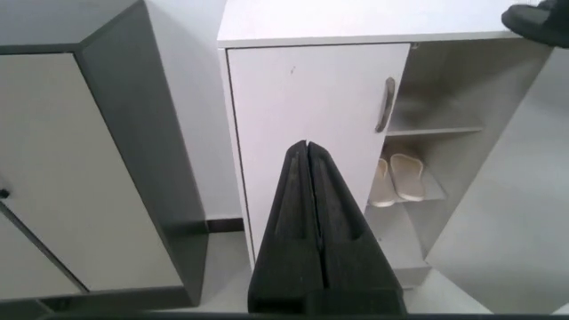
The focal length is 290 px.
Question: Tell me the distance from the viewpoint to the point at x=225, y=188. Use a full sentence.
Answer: Along the camera's viewing axis, the point at x=225, y=188 is 87.5 centimetres out.

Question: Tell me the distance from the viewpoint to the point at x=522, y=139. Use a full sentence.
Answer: Along the camera's viewing axis, the point at x=522, y=139 is 49.1 centimetres out.

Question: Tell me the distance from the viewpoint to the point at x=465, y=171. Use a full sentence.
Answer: Along the camera's viewing axis, the point at x=465, y=171 is 61.3 centimetres out.

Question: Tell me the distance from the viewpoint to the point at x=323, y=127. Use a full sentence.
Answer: Along the camera's viewing axis, the point at x=323, y=127 is 44.7 centimetres out.

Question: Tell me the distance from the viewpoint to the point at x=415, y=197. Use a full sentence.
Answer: Along the camera's viewing axis, the point at x=415, y=197 is 66.1 centimetres out.

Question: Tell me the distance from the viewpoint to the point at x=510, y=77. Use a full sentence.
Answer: Along the camera's viewing axis, the point at x=510, y=77 is 49.3 centimetres out.

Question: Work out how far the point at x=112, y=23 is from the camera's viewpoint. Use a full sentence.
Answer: The camera is separated from the point at x=112, y=23 by 42.2 centimetres.

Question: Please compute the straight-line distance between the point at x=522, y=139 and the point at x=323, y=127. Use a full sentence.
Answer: The segment joining the point at x=522, y=139 and the point at x=323, y=127 has a length of 35.0 centimetres.

